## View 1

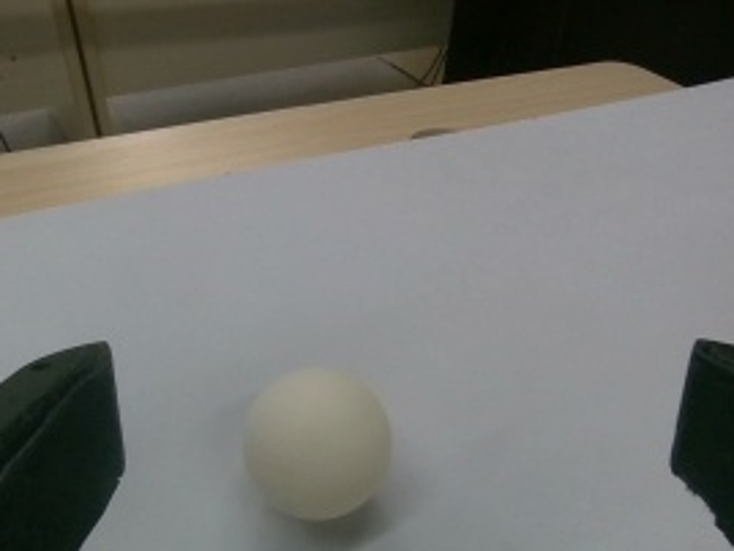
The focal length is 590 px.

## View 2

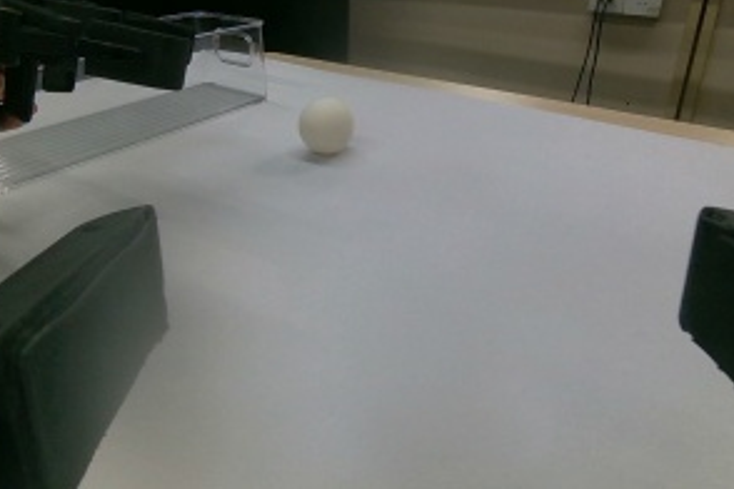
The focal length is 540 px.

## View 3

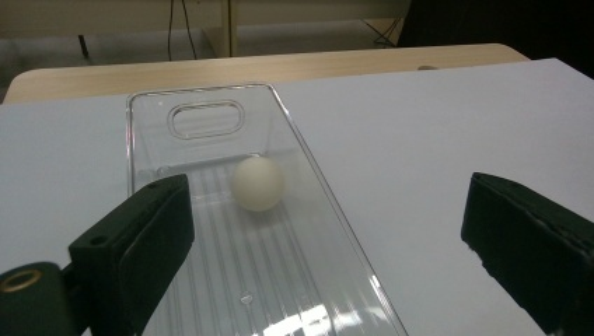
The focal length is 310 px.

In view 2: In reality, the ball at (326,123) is 4cm wide.
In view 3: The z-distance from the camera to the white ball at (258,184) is 22cm.
